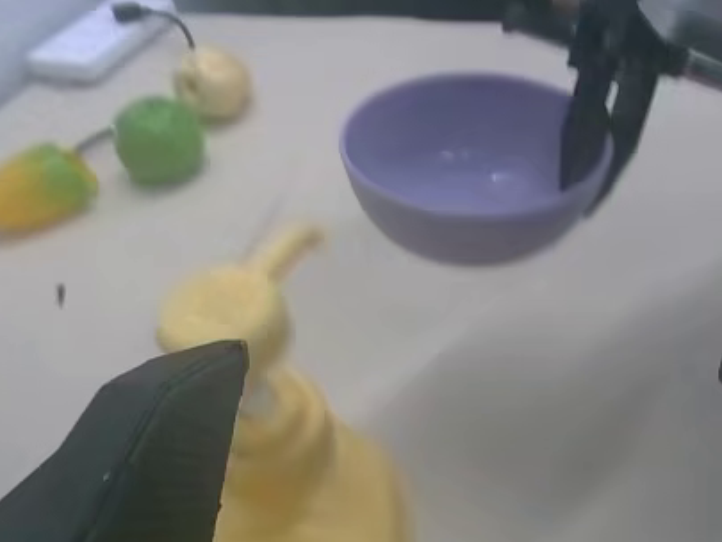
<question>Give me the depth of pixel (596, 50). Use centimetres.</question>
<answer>Looking through the camera, pixel (596, 50) is about 29.3 centimeters away.</answer>
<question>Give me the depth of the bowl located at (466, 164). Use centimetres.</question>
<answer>Looking through the camera, the bowl located at (466, 164) is about 36.1 centimeters away.</answer>
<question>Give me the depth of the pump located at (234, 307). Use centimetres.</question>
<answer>Looking through the camera, the pump located at (234, 307) is about 15.6 centimeters away.</answer>
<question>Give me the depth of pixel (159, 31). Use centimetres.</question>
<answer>Looking through the camera, pixel (159, 31) is about 85.0 centimeters away.</answer>
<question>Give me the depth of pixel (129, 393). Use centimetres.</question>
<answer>Looking through the camera, pixel (129, 393) is about 7.9 centimeters away.</answer>
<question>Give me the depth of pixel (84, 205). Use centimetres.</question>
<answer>Looking through the camera, pixel (84, 205) is about 60.2 centimeters away.</answer>
